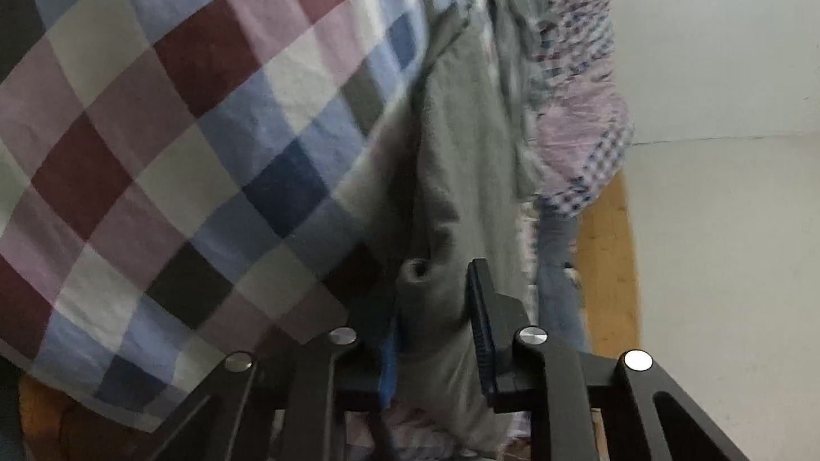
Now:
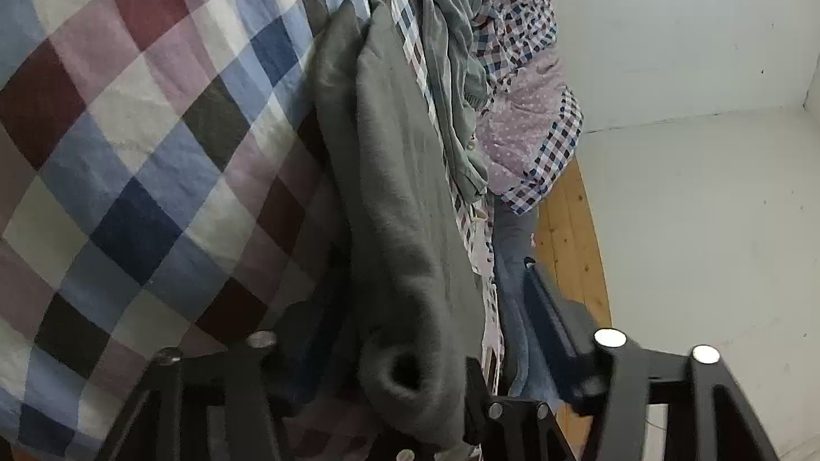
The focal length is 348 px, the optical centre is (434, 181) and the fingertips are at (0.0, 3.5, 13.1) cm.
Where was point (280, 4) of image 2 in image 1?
out of view
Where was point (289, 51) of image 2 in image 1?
[412, 43]
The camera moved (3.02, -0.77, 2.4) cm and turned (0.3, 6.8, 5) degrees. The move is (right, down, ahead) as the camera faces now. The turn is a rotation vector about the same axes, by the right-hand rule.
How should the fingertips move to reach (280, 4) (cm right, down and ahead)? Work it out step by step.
Same point in image 1: out of view, so can't triangulate
Depth ≈ 13.1 cm
Right of the camera ≈ -6.9 cm
Down from the camera ≈ -8.0 cm
Offset = (right, down, depth) − fingertips = (-6.9, -8.0, 13.1) − (0.0, 3.5, 13.1) = (-6.9, -11.5, 0.0) cm
Between the fingers? no
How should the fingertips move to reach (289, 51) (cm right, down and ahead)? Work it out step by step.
Same point in image 1: (412, 43)
Lens distortion: too large to triangulate
Depth ≈ 14.2 cm
Right of the camera ≈ -6.6 cm
Down from the camera ≈ -6.0 cm
Offset = (right, down, depth) − fingertips = (-6.6, -6.0, 14.2) − (0.0, 3.5, 13.1) = (-6.6, -9.5, 1.1) cm
Between the fingers? no
